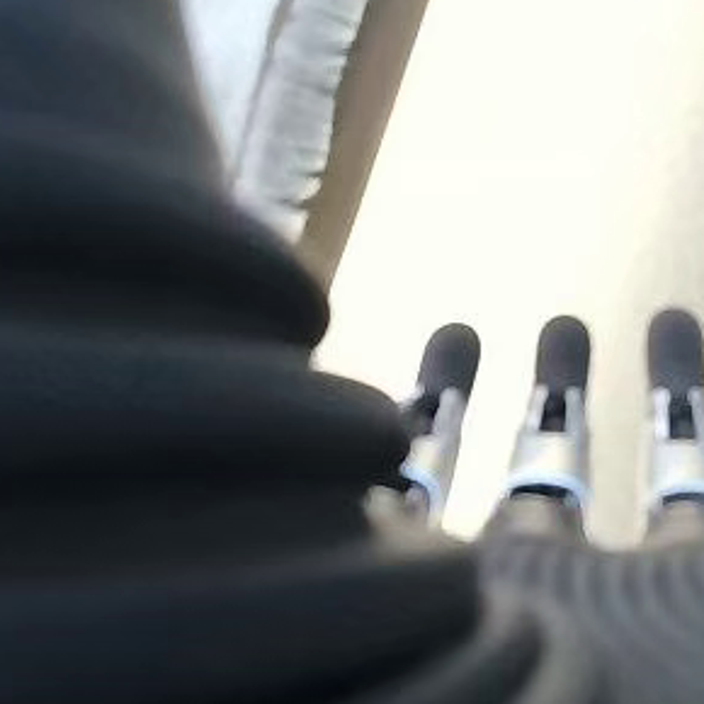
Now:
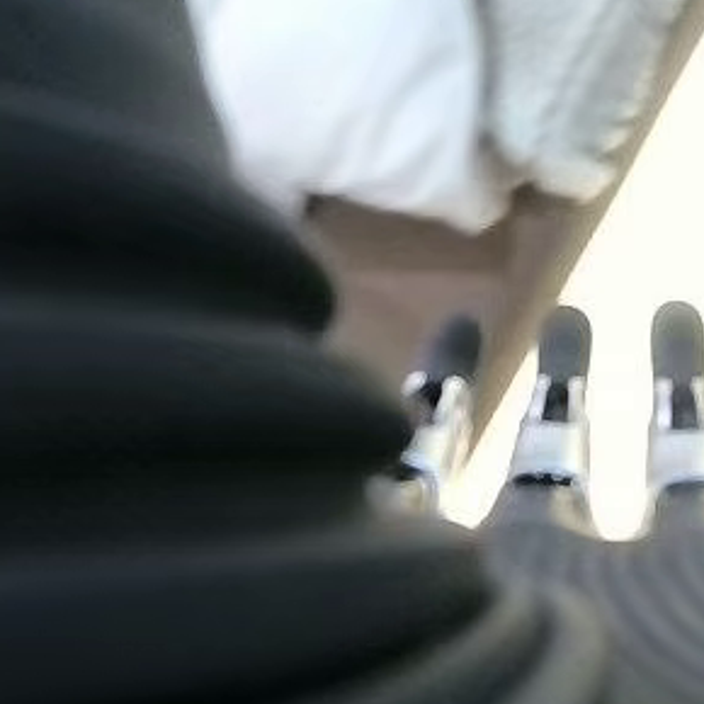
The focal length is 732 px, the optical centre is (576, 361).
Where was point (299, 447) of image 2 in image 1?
on the gripper
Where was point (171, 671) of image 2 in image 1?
on the gripper
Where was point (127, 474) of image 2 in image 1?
on the gripper
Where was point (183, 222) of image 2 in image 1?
on the gripper
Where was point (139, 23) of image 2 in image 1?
on the gripper
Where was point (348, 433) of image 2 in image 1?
on the gripper
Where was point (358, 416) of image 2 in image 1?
on the gripper
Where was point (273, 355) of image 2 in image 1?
on the gripper
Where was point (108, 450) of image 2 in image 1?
on the gripper
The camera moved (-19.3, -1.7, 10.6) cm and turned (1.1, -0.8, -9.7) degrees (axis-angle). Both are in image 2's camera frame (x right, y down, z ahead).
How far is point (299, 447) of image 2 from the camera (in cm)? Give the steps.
In image 1: it moves with the camera, so can't triangulate
Depth by eye: about 6.4 cm
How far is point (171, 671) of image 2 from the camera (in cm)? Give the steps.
In image 1: it moves with the camera, so can't triangulate
Depth by eye: about 4.8 cm
